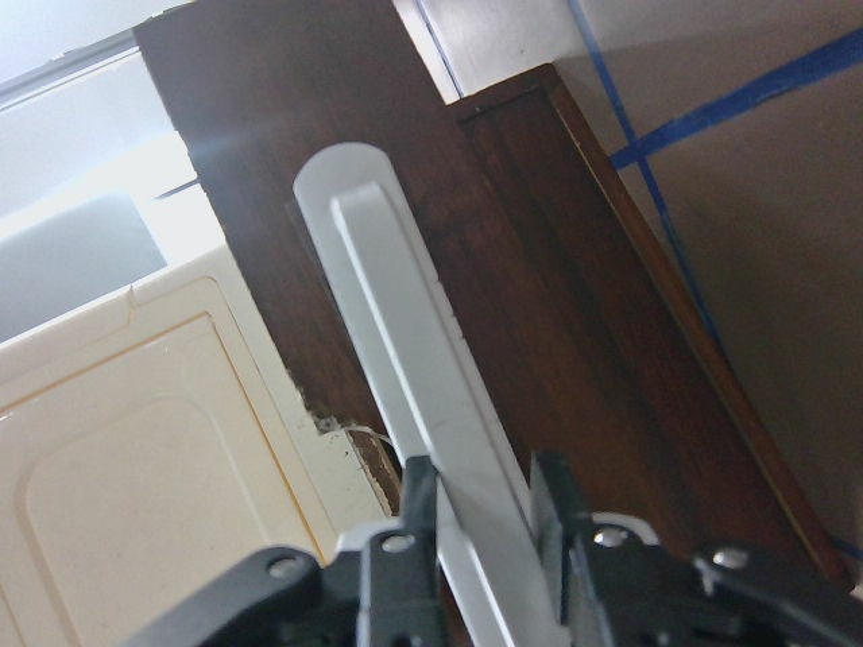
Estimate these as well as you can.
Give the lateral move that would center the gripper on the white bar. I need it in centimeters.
left by 1.9 cm

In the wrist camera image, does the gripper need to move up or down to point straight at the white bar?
up

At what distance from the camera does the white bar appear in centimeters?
~15.4 cm

